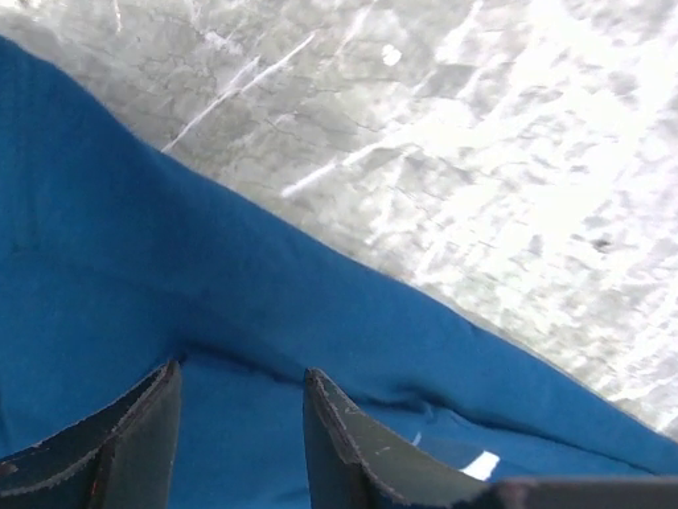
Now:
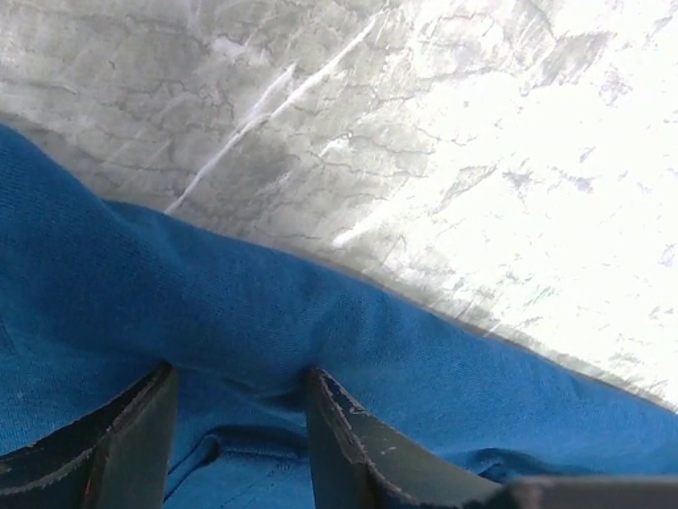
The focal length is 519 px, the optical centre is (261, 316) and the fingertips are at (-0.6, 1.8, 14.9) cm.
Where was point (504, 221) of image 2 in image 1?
[408, 196]
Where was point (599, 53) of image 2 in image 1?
[467, 79]
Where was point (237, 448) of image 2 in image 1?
[200, 357]
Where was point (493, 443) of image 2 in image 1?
[408, 378]
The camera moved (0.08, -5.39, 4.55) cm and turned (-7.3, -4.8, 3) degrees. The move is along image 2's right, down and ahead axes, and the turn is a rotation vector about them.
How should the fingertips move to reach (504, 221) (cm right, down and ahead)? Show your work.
Match in image 1: (408, 196)
Lens distortion: small
With the camera's turn undone = (408, 196) rotated by (7.3, 4.8, -3) degrees = (455, 110)
Disparity in y = 110 - 221 = -111 px
Pixels from centre = 110 - 316 = -206 px
Depth = (focal length · move down - pixels from centre · move ahead) / disparity = (519 · (-5.39) - (-206) · 4.55) / (-111) = (-2797.41 - (-937.3)) / (-111) = -1860.11 / (-111) = 16.8 cm
Right of the camera = (x - centre x) · depth / focal length = (504 - 261) · 16.8 / 519 = 7.9 cm
Down from the camera = (y - centre y) · depth / focal length = (221 - 316) · 16.8 / 519 = -3.1 cm
Offset = (right, down, depth) - fingertips = (7.9, -3.1, 16.8) - (-0.6, 1.8, 14.9) = (8.5, -4.9, 1.9) cm
Would the fingertips close on that exact spot? no
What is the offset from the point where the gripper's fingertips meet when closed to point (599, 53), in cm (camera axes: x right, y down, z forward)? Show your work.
Match in image 1: (467, 79)
Lens distortion: small
With the camera's turn undone = (467, 79) rotated by (7.3, 4.8, -3) degrees = (521, -31)
Disparity in y = -31 - 53 = -84 px
Pixels from centre = -31 - 316 = -347 px
Depth = (focal length · move down - pixels from centre · move ahead) / disparity = (519 · (-5.39) - (-347) · 4.55) / (-84) = (-2797.41 - (-1578.85)) / (-84) = -1218.56 / (-84) = 14.5 cm
Right of the camera ≈ 9.6 cm
Down from the camera ≈ -7.5 cm
Offset = (right, down, depth) - fingertips = (9.6, -7.5, 14.5) - (-0.6, 1.8, 14.9) = (10.2, -9.3, -0.4) cm
Would the fingertips close on that exact spot? no
